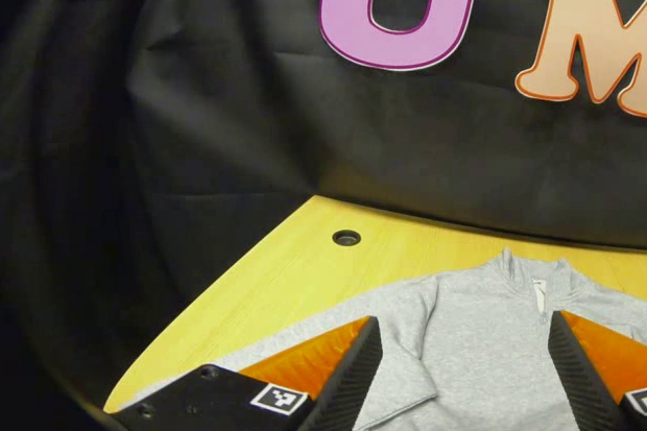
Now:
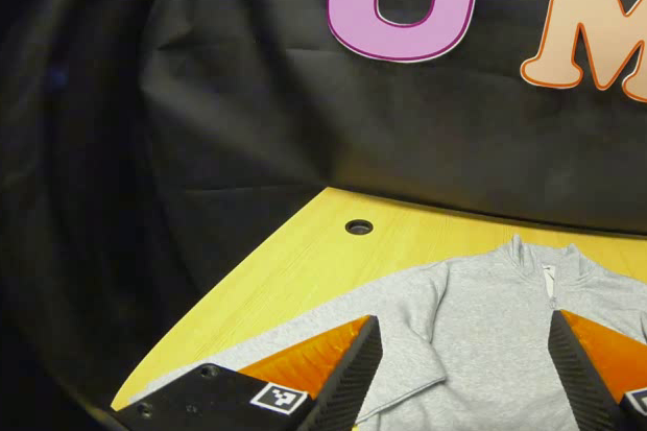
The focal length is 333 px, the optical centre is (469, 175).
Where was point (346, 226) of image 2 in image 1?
[334, 237]
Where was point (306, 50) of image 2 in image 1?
[297, 55]
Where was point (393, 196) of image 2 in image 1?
[382, 207]
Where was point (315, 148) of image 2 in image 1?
[303, 156]
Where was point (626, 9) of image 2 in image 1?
[625, 21]
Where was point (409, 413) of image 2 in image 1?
[400, 430]
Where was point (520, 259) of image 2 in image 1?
[510, 273]
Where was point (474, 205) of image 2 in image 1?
[463, 216]
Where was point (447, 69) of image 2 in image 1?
[440, 78]
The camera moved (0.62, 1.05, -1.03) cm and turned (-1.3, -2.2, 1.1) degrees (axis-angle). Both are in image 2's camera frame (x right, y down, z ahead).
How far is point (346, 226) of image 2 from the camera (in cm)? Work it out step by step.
Same point in image 1: (334, 237)
Lens distortion: too large to triangulate
Depth by eye ≈ 55.8 cm
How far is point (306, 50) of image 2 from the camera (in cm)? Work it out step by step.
Same point in image 1: (297, 55)
Lens distortion: too large to triangulate
Depth by eye ≈ 52.4 cm
